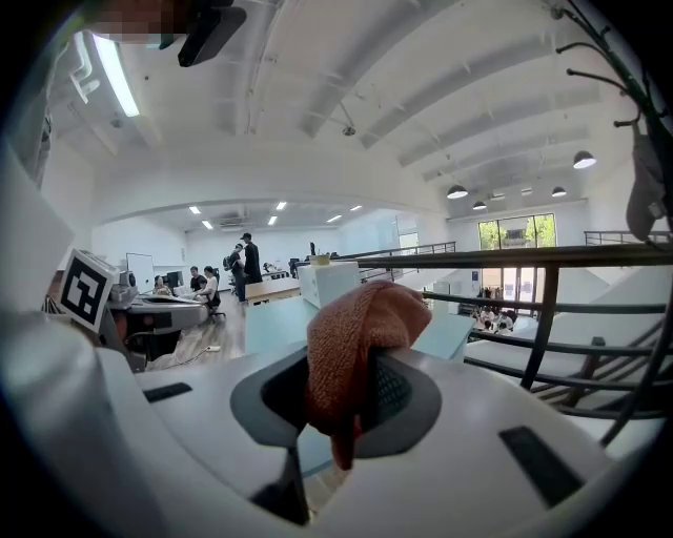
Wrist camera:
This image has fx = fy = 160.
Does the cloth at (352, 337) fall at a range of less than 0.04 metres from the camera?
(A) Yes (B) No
(B)
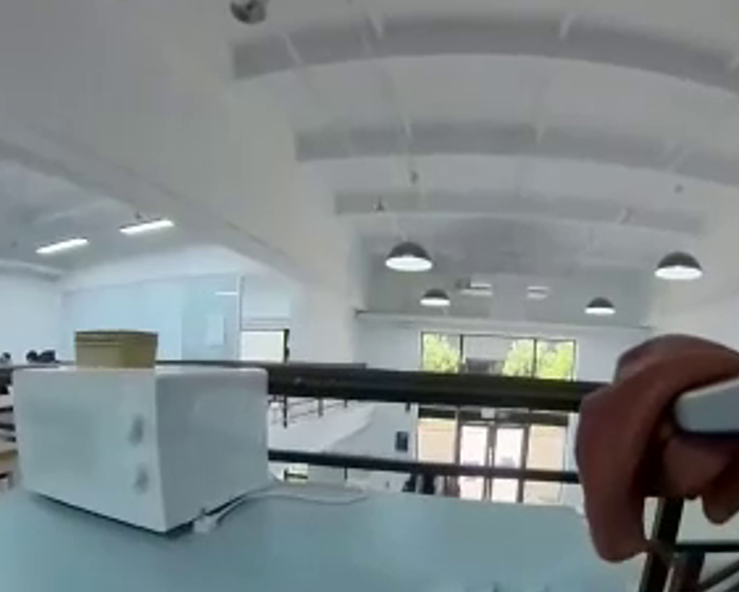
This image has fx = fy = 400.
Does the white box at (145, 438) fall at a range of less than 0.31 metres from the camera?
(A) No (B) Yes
(A)
